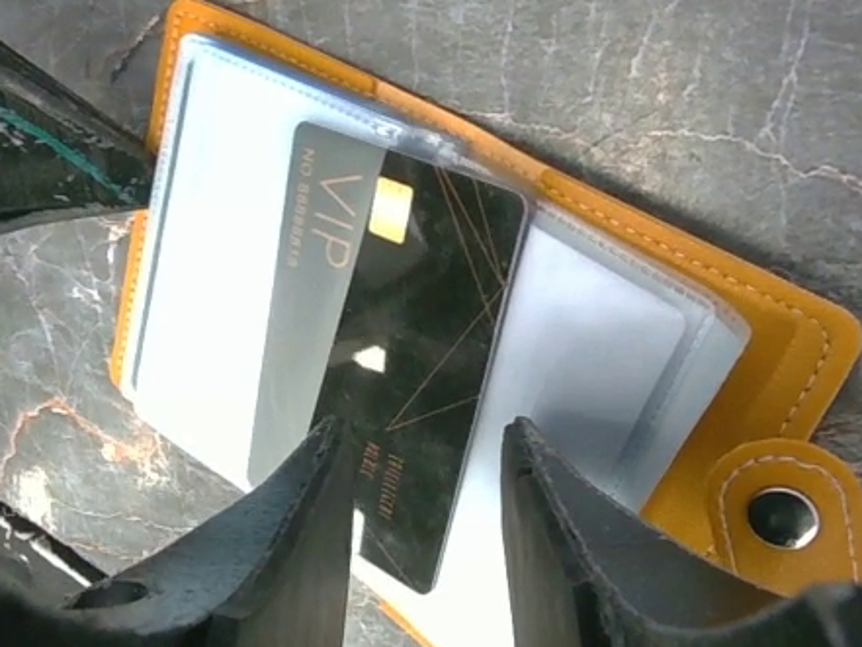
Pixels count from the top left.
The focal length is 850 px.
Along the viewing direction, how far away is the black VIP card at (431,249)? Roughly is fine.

Depth: 0.16m.

